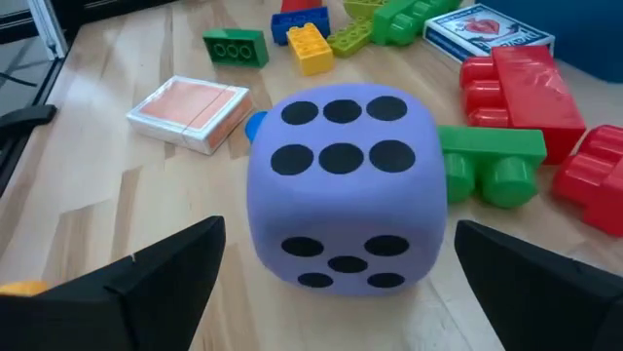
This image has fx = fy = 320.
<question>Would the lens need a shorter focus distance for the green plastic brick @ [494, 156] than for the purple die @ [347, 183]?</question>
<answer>no</answer>
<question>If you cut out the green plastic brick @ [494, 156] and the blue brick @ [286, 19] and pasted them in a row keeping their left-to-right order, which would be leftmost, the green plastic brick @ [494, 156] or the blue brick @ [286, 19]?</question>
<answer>the blue brick</answer>
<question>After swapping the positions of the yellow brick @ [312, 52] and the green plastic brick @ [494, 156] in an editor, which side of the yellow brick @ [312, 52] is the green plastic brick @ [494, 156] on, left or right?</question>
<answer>left</answer>
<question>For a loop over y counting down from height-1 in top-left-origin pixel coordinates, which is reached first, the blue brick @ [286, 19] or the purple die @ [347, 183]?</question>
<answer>the purple die</answer>
